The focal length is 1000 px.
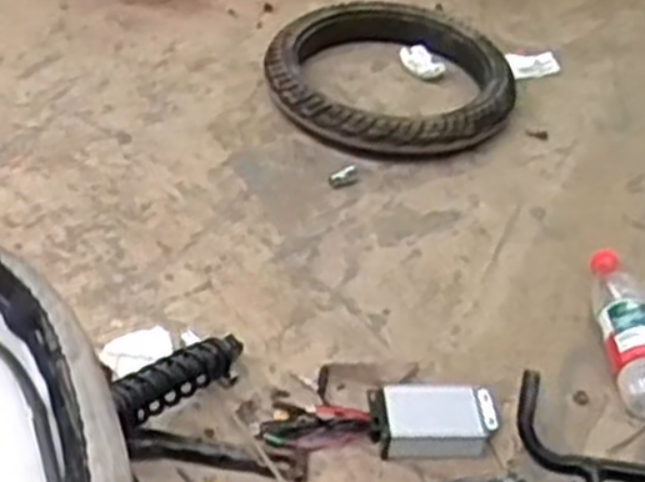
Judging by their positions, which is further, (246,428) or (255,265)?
(255,265)

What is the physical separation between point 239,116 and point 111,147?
0.590 ft

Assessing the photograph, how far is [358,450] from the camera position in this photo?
1008 millimetres

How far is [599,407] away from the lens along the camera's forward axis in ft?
3.495

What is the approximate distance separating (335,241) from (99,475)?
32.11 inches

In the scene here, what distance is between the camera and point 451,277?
1.176 m

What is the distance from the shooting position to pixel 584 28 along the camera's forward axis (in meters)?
1.557

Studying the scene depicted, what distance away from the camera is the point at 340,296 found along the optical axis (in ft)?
3.774

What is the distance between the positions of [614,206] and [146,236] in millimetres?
585

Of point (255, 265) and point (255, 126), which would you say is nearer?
point (255, 265)

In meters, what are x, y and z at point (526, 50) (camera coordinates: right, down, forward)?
(0.303, -0.283, 1.461)

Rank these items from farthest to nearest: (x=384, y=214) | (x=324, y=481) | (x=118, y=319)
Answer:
(x=384, y=214)
(x=118, y=319)
(x=324, y=481)

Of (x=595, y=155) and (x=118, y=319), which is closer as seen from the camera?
(x=118, y=319)

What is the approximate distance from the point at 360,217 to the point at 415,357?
0.218 metres

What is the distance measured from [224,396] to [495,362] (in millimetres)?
297

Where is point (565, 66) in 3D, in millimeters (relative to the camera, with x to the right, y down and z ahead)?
(349, -250, 1417)

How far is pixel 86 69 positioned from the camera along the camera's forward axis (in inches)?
55.50

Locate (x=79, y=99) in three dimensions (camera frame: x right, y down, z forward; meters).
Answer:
(-0.334, -0.195, 1.360)

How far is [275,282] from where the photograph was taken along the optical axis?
3.811ft

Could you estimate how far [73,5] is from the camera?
59.77 inches

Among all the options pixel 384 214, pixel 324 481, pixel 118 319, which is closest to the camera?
pixel 324 481

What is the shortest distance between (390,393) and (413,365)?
0.053 m

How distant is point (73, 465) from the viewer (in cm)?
43.0
